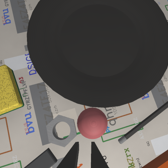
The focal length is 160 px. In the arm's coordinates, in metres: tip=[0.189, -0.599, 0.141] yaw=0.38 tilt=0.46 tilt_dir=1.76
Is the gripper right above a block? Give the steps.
Block: at (43, 160)
Going straight down, the gripper lands at: (83, 137)
Gap right in the image ≈ -0.054 m
Gap up in the image ≈ -0.027 m
Image right, in the arm's axes = (cos(yaw), sin(yaw)) = (cos(0.38), sin(0.38)) = (0.929, 0.371)
Image up, in the arm's axes = (-sin(yaw), cos(yaw)) = (-0.371, 0.929)
Move = gap right × image right + gap up × image up = -0.054 × (0.929, 0.371) + (-0.027) × (-0.371, 0.929) = (-0.040, -0.045) m
Goal = tip + move = (0.189, -0.599) + (-0.040, -0.045) = (0.149, -0.644) m
Distance to move = √((-0.040)² + (-0.045)²) = 0.060 m
Lined up (within 0.02 m)? 0.060 ≥ 0.02, so no
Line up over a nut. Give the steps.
Nut: at (53, 135)
Going straight down, the gripper lands at: (83, 137)
Gap right in the image ≈ -0.042 m
Gap up in the image ≈ 0.006 m
Image right, in the arm's axes = (cos(yaw), sin(yaw)) = (cos(0.38), sin(0.38)) = (0.929, 0.371)
Image up, in the arm's axes = (-sin(yaw), cos(yaw)) = (-0.371, 0.929)
Move = gap right × image right + gap up × image up = -0.042 × (0.929, 0.371) + 0.006 × (-0.371, 0.929) = (-0.041, -0.010) m
Goal = tip + move = (0.189, -0.599) + (-0.041, -0.010) = (0.148, -0.609) m
Distance to move = √((-0.041)² + (-0.010)²) = 0.042 m
Lined up already (within 0.02 m)? 0.042 ≥ 0.02, so no
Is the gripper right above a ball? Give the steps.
Ball: at (92, 123)
Going straight down, the gripper lands at: (83, 137)
Gap right in the image ≈ 0.010 m
Gap up in the image ≈ 0.022 m
Image right, in the arm's axes = (cos(yaw), sin(yaw)) = (cos(0.38), sin(0.38)) = (0.929, 0.371)
Image up, in the arm's axes = (-sin(yaw), cos(yaw)) = (-0.371, 0.929)
Move = gap right × image right + gap up × image up = 0.010 × (0.929, 0.371) + 0.022 × (-0.371, 0.929) = (0.001, 0.024) m
Goal = tip + move = (0.189, -0.599) + (0.001, 0.024) = (0.190, -0.575) m
Distance to move = √(0.001² + 0.024²) = 0.024 m
Lined up (within 0.02 m)? 0.024 ≥ 0.02, so no
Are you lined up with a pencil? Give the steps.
Pencil: at (146, 121)
Going straight down, the gripper lands at: (83, 137)
Gap right in the image ≈ 0.095 m
Gap up in the image ≈ 0.025 m
Image right, in the arm's axes = (cos(yaw), sin(yaw)) = (cos(0.38), sin(0.38)) = (0.929, 0.371)
Image up, in the arm's axes = (-sin(yaw), cos(yaw)) = (-0.371, 0.929)
Move = gap right × image right + gap up × image up = 0.095 × (0.929, 0.371) + 0.025 × (-0.371, 0.929) = (0.079, 0.058) m
Goal = tip + move = (0.189, -0.599) + (0.079, 0.058) = (0.268, -0.541) m
Distance to move = √(0.079² + 0.058²) = 0.098 m
Lined up (within 0.02 m)? 0.098 ≥ 0.02, so no
